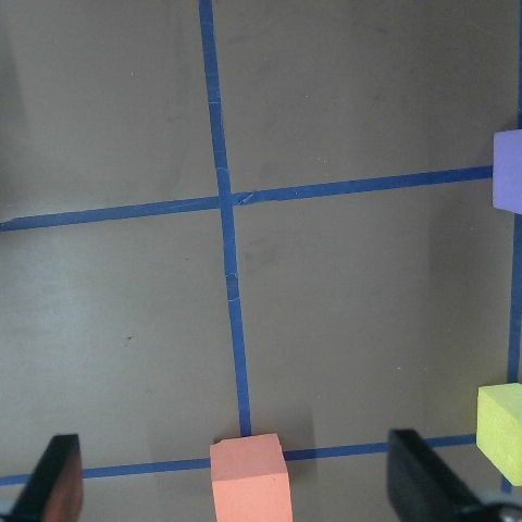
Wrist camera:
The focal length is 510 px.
Lateral shift needed to align the end effector with the block @ column 248, row 467? right: 1.3 in
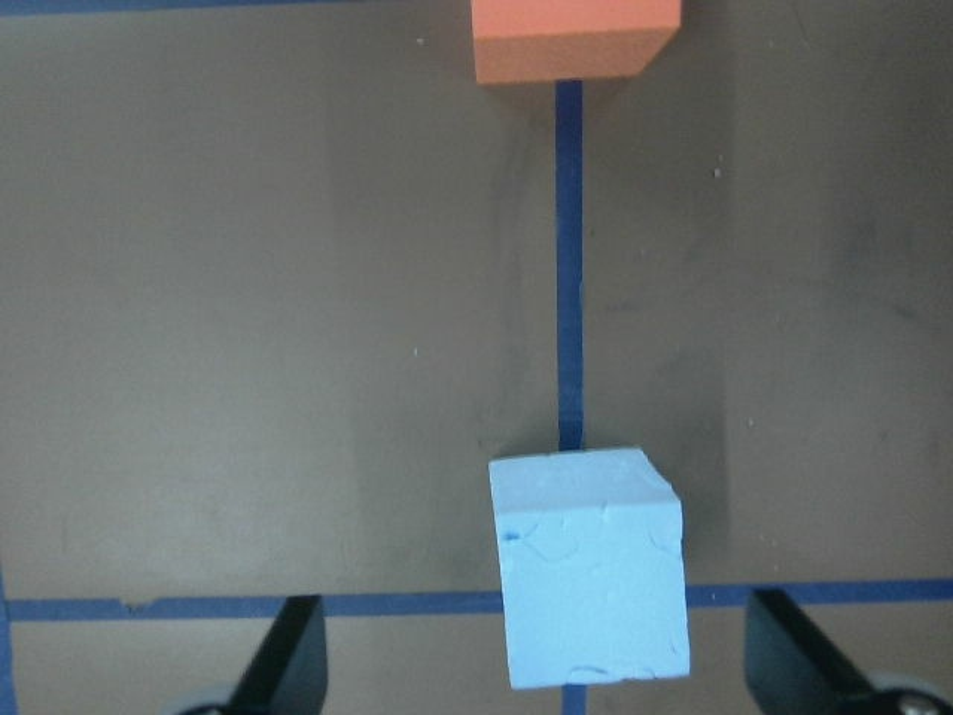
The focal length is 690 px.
Lateral shift needed to align the end effector with the block @ column 587, row 520? right: 0.9 in
